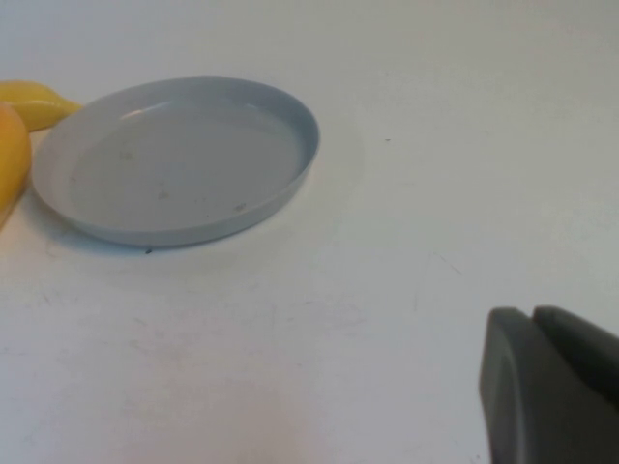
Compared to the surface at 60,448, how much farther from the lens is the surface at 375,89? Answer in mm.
About 247 mm

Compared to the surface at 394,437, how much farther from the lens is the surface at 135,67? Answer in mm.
About 290 mm

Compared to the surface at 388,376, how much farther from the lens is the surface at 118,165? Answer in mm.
About 133 mm

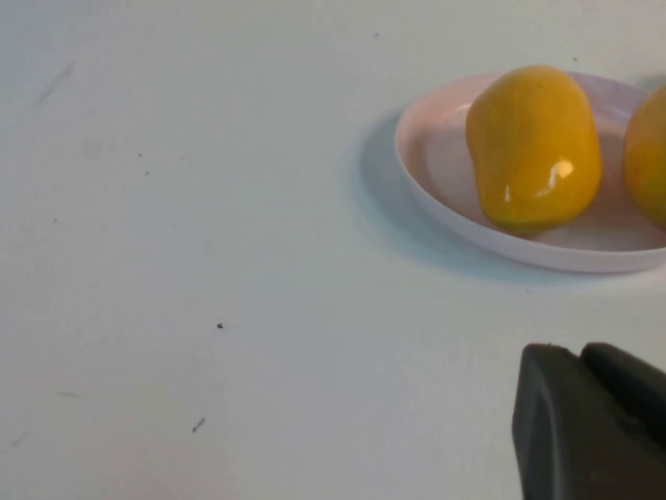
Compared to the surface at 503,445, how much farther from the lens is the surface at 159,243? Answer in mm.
About 90 mm

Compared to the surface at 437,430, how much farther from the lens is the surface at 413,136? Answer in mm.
About 143 mm

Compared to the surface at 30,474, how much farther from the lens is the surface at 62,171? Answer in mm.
About 144 mm

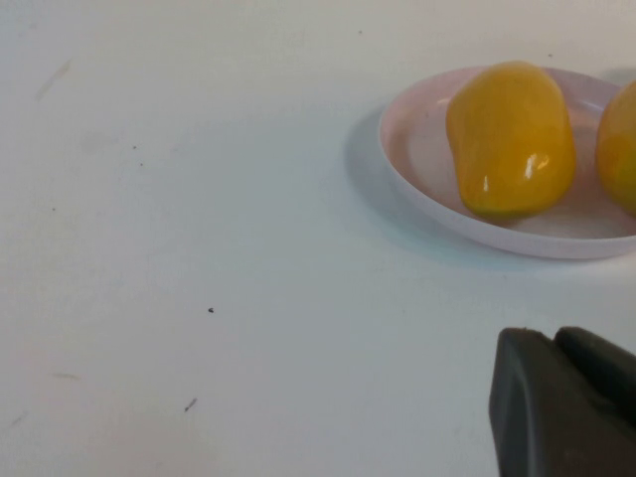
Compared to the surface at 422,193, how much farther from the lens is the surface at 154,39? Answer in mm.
About 201 mm

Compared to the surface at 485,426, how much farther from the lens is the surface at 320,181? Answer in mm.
About 122 mm

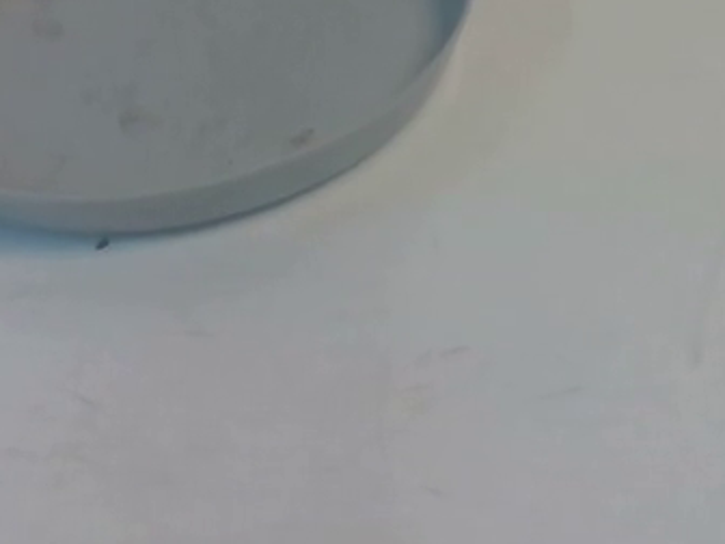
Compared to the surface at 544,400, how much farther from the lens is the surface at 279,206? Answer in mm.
About 58 mm

